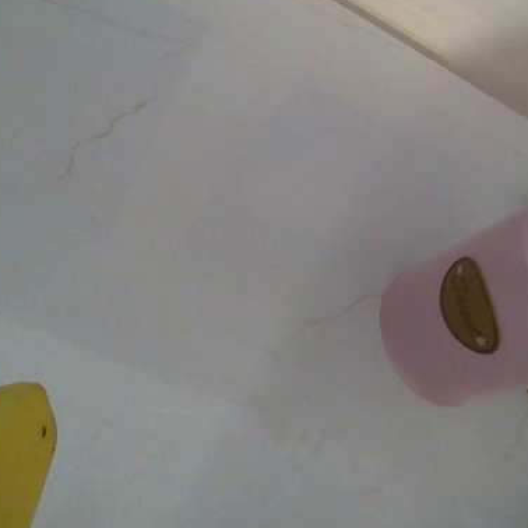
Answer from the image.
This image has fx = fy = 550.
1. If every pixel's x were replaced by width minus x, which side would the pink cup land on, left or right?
Left
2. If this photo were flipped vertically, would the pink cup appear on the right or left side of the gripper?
Right
